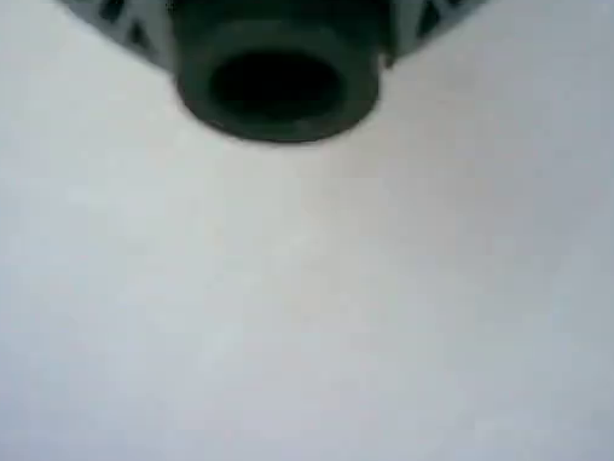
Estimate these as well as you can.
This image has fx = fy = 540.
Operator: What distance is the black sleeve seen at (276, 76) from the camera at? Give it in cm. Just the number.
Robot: 8.7
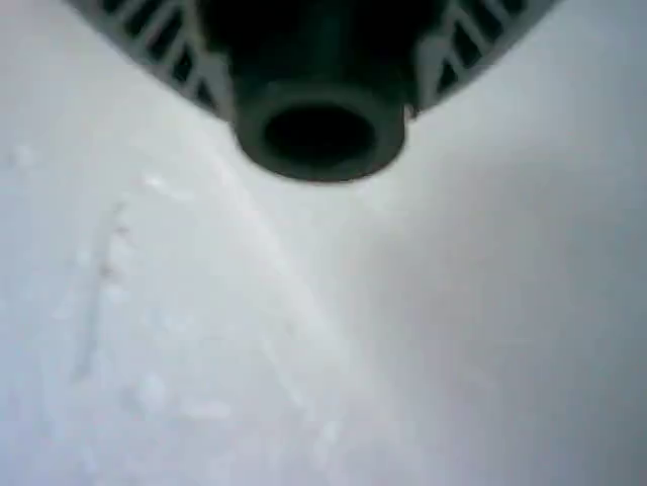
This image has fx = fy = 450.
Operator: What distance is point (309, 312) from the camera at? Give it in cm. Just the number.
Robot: 19.1
